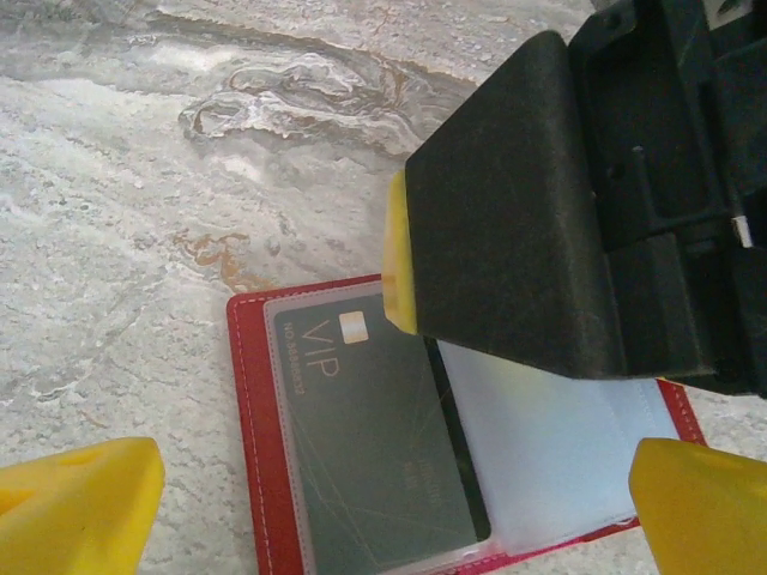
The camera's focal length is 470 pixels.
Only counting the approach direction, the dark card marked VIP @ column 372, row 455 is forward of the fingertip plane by 0.048 meters.
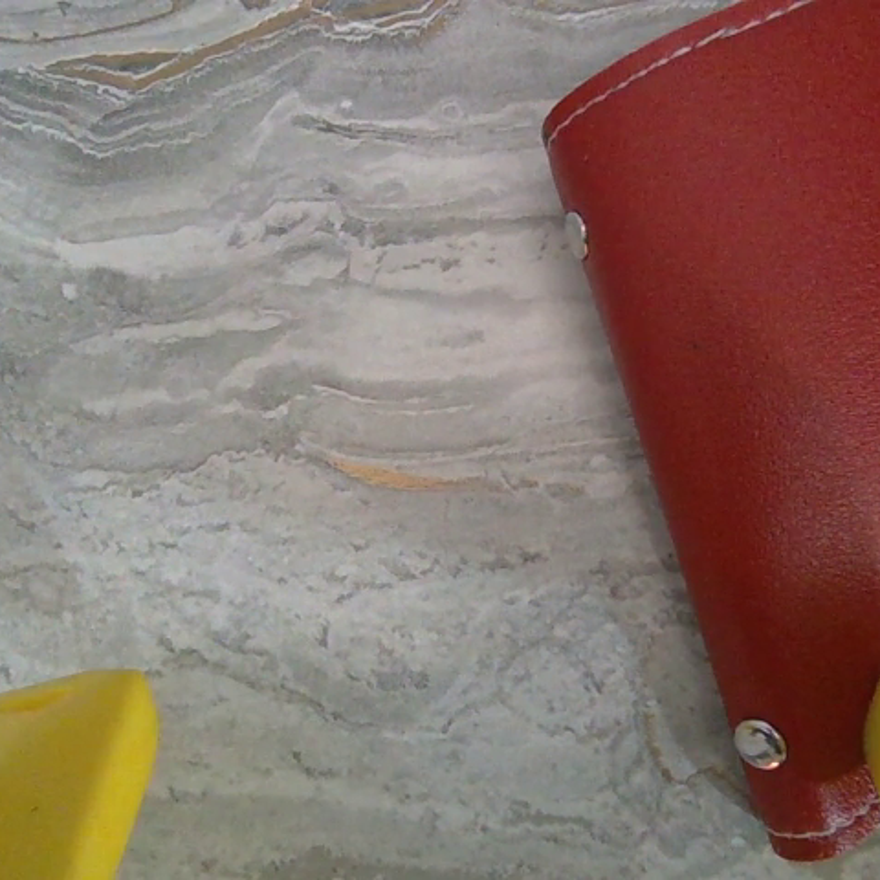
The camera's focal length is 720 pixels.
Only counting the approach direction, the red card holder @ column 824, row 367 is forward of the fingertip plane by 0.016 meters.
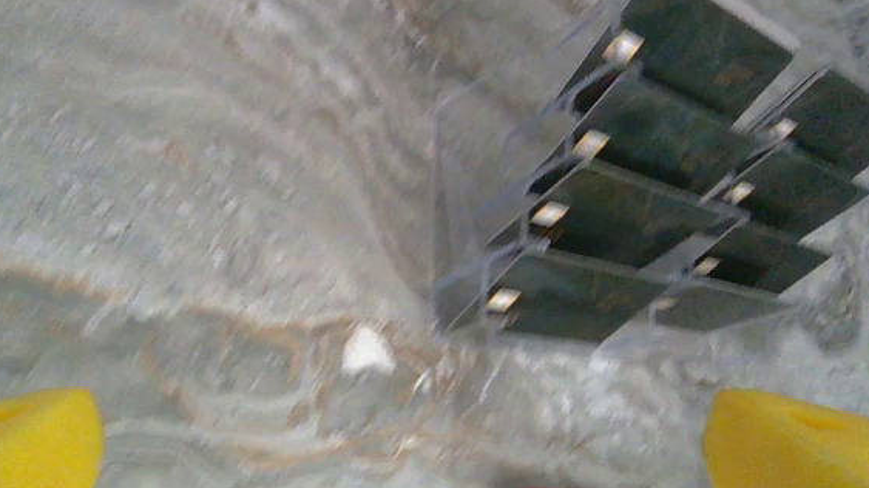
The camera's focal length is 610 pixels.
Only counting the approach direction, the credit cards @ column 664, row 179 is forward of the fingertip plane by 0.149 meters.
